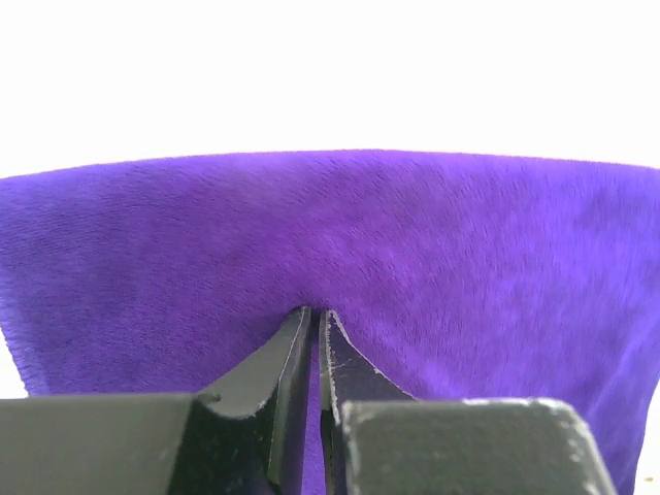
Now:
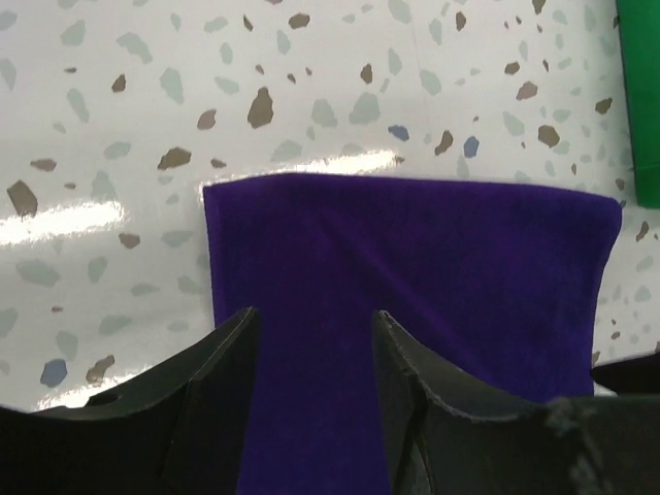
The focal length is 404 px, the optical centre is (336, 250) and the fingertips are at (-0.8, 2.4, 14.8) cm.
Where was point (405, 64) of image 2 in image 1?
out of view
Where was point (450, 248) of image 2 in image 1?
[479, 268]
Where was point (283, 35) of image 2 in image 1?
out of view
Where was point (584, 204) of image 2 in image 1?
out of view
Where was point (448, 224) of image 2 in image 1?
[481, 230]
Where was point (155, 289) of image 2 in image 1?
out of view
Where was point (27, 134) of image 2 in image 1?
out of view
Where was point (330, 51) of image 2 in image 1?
out of view
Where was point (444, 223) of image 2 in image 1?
[476, 228]
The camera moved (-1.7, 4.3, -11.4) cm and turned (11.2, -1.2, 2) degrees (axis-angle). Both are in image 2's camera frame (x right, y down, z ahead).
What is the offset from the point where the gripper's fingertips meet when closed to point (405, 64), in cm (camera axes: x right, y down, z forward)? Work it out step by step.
In image 1: out of view, so can't triangulate
Depth by eye ~ 26.7 cm
Right of the camera = (x - centre x) * depth / focal length = (405 - 336) * 26.7 / 404 = 4.6 cm
Down from the camera = (y - centre y) * depth / focal length = (64 - 250) * 26.7 / 404 = -12.3 cm
Offset = (right, down, depth) - fingertips = (4.6, -12.3, 26.7) - (-0.8, 2.4, 14.8) = (5.4, -14.7, 11.9) cm
Between the fingers? no
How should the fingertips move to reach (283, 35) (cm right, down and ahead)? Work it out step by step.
In image 1: out of view, so can't triangulate
Depth by eye ~ 24.1 cm
Right of the camera ~ -3.2 cm
Down from the camera ~ -13.0 cm
Offset = (right, down, depth) - fingertips = (-3.2, -13.0, 24.1) - (-0.8, 2.4, 14.8) = (-2.4, -15.4, 9.3) cm
Between the fingers? no
